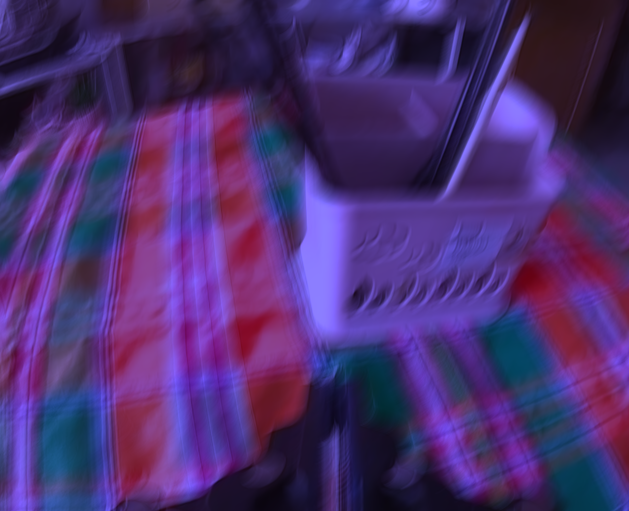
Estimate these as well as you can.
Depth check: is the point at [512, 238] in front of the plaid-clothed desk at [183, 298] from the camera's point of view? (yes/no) Yes
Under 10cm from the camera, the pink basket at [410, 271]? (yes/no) No
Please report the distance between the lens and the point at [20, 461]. 18.1cm
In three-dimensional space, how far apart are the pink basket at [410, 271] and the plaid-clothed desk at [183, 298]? 15.6cm
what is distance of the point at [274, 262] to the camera 30.8cm
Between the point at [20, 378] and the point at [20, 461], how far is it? 6.1cm
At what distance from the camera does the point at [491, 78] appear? 18.8cm
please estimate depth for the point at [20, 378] 22.0cm
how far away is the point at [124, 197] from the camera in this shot 36.6cm
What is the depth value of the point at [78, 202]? 36.2cm
